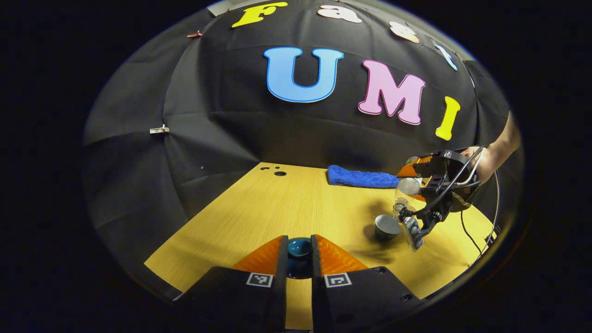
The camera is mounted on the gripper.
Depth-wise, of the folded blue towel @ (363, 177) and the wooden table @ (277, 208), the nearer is the wooden table.
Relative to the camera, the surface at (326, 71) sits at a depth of 459 mm.
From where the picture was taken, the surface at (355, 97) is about 513 mm away.
